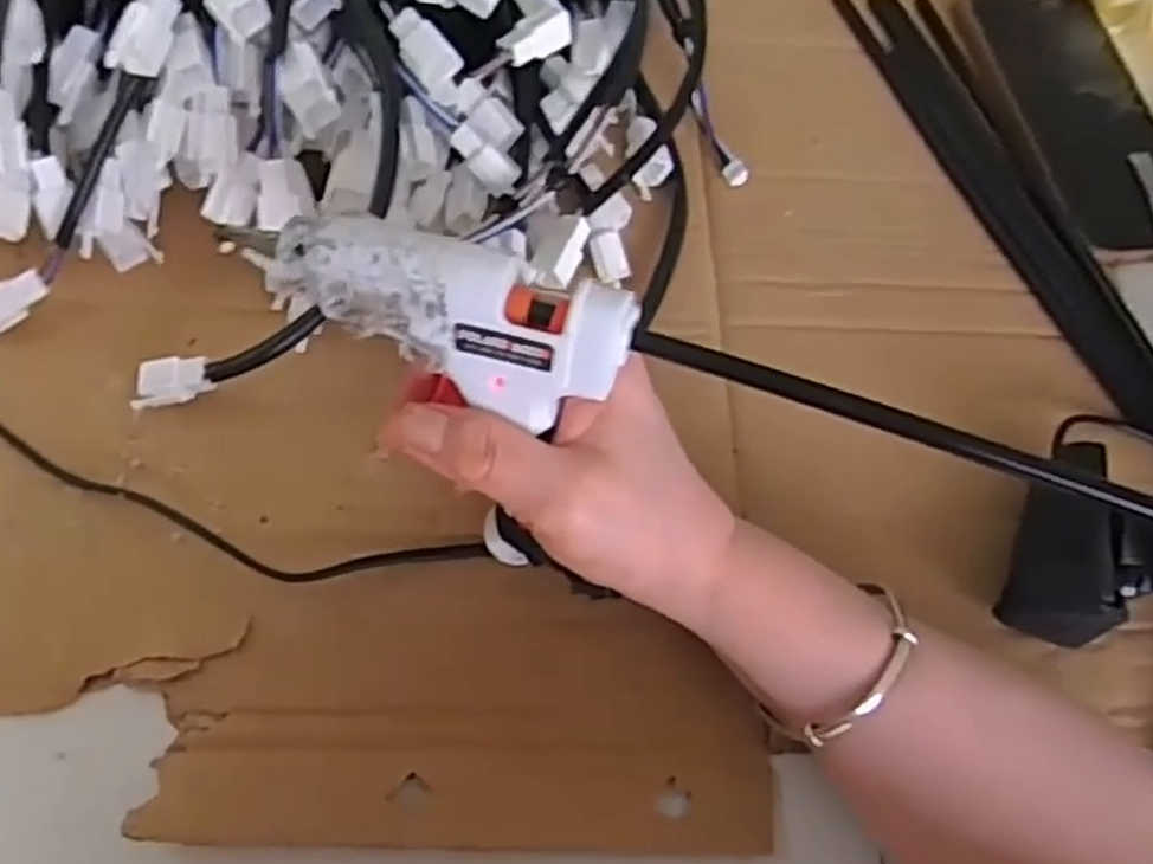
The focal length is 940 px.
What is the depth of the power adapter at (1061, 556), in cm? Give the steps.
Endpoints: (1102, 444), (1048, 643)
Actual span ≈ 7.7 cm
Span in pixels = √((1102 − 1048)² + (643 − 444)²) = 206 px
Distance from the camera = focal length × actual span / span in pixels = 940 × 7.7 / 206 = 35.1 cm
